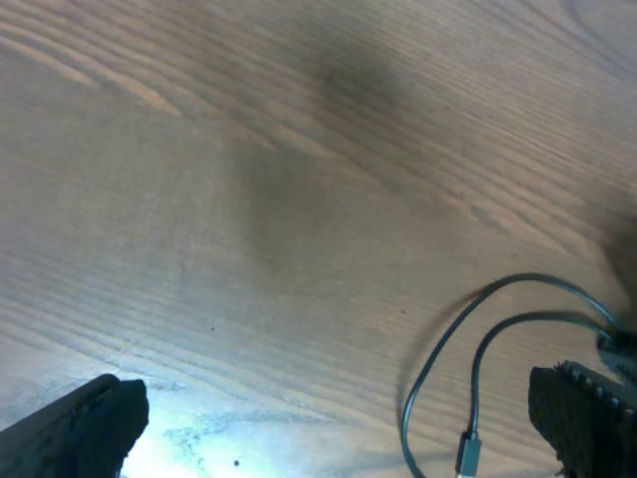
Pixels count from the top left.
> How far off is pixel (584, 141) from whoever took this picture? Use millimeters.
389 millimeters
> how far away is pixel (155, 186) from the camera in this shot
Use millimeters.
310 millimeters
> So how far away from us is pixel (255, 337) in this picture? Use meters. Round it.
0.31 meters
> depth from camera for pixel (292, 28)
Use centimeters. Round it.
35 centimeters
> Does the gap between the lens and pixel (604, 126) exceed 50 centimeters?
no
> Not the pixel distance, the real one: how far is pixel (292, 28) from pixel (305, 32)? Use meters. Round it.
0.01 meters
